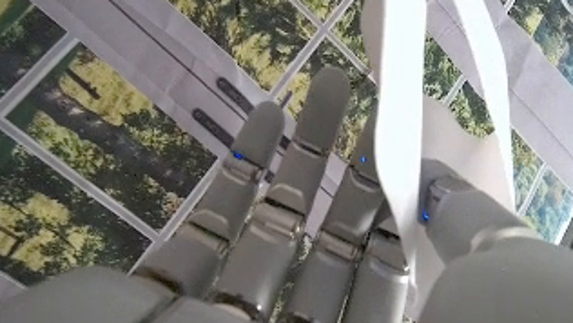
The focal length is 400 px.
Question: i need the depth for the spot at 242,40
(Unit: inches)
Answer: 22.3 inches

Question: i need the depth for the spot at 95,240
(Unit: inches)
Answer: 20.0 inches

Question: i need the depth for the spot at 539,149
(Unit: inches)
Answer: 24.5 inches

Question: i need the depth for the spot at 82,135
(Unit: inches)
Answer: 20.5 inches

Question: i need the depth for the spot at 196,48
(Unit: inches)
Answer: 21.8 inches

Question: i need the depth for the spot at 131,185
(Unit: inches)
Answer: 20.6 inches

